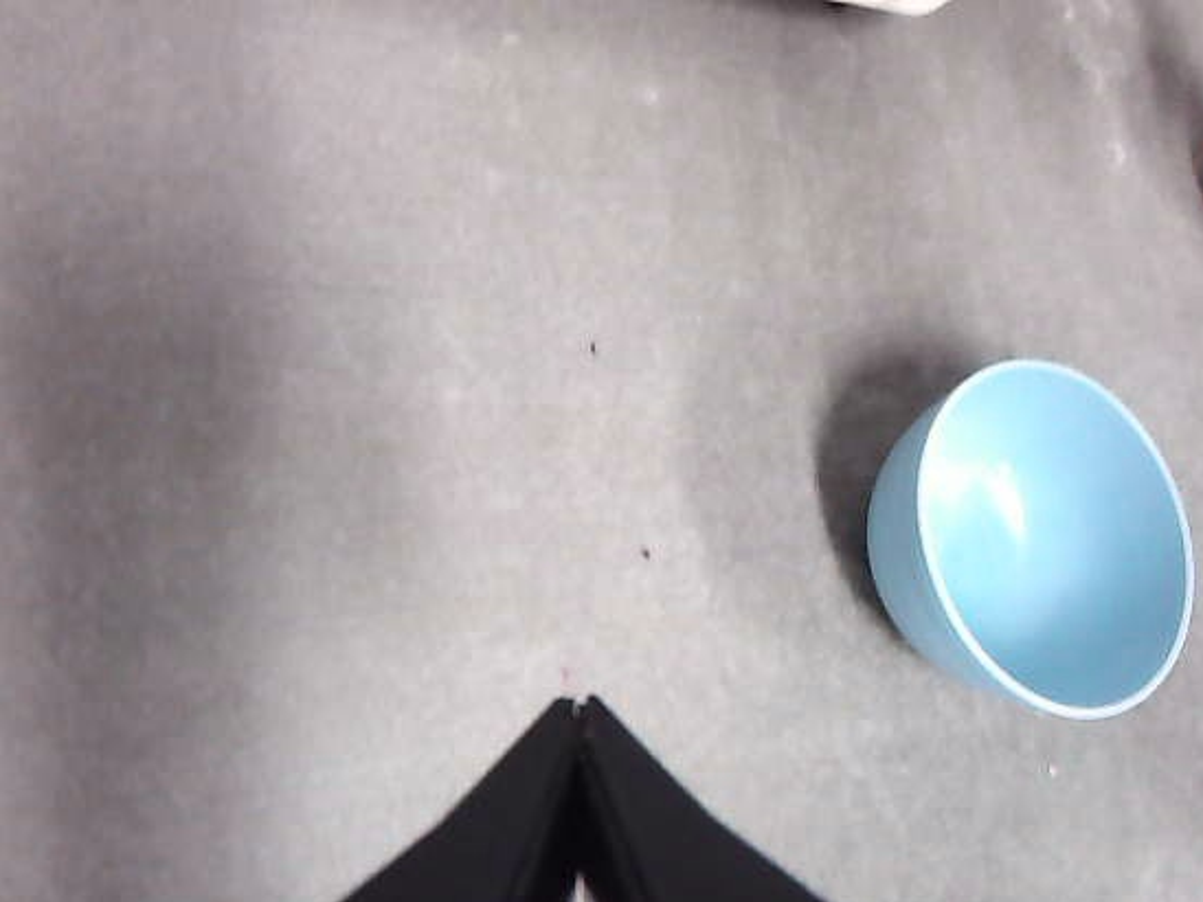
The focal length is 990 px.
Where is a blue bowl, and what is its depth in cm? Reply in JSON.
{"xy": [1030, 554], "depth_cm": 37.6}
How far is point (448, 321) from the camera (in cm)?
31.4
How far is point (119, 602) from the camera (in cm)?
26.1
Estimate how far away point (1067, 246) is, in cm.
43.5
